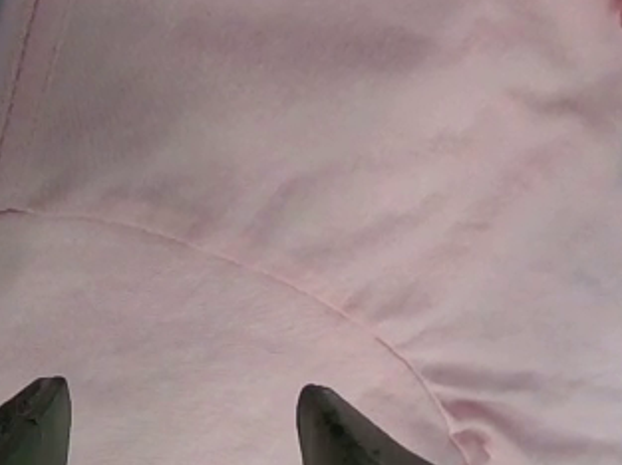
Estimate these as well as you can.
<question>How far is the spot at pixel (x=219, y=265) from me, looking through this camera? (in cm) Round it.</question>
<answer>19</answer>
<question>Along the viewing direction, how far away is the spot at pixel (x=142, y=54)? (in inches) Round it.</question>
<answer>6</answer>
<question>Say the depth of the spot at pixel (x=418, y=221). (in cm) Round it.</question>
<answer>22</answer>
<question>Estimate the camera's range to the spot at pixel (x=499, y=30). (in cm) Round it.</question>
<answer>20</answer>
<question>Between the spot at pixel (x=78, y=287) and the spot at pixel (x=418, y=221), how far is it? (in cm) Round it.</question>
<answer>10</answer>
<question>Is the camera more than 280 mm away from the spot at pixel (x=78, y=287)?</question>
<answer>No</answer>
